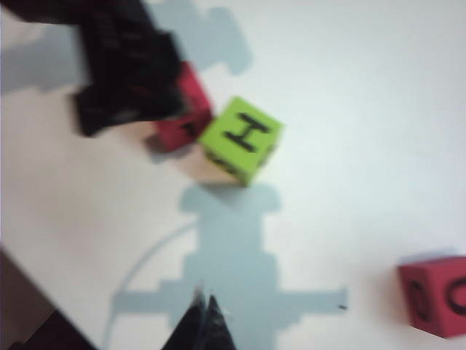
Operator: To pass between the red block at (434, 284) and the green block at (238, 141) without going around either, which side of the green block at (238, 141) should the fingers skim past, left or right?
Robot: Right.
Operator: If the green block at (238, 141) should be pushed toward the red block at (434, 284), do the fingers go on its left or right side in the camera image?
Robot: Left.
